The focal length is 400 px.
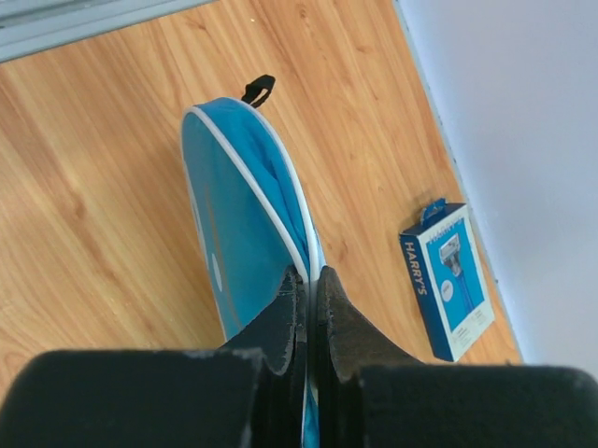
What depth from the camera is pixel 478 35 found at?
19.36 inches

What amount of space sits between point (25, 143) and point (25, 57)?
63mm

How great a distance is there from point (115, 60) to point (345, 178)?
25.8 centimetres

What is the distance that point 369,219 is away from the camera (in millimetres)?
492

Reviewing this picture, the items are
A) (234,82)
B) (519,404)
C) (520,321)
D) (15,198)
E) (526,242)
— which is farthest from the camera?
(520,321)

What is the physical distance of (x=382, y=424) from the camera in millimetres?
32

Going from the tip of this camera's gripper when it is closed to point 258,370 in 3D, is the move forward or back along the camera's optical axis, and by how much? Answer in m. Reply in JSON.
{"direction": "back", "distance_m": 0.116}

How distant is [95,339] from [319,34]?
37.8 cm

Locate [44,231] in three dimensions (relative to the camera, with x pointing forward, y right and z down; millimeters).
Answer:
(306, -189, 5)

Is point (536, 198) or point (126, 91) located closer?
point (126, 91)

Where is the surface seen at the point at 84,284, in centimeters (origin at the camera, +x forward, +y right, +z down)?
(32.0, -16.7, 4.7)

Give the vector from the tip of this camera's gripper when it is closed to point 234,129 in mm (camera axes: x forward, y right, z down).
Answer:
(11, -30, -56)

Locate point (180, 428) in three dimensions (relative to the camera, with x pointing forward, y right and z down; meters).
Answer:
(0.031, -0.009, 0.016)

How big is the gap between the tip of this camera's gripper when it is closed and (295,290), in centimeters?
3.2

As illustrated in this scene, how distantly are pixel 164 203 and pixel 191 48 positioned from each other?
0.144 m

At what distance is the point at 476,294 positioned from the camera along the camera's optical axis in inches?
22.22

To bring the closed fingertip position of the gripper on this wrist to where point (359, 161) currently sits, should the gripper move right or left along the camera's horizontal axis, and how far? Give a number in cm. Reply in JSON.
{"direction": "right", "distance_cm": 6.8}

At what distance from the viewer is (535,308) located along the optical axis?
2.099ft

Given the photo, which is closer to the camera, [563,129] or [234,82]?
[234,82]

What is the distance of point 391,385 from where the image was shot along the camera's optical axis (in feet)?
0.107

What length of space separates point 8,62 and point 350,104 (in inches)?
12.82

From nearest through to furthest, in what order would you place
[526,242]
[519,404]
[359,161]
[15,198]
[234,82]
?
1. [519,404]
2. [15,198]
3. [234,82]
4. [359,161]
5. [526,242]

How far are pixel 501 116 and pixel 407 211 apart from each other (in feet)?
0.583

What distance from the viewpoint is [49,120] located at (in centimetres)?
30.9

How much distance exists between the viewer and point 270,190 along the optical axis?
0.145 m

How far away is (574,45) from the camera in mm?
426
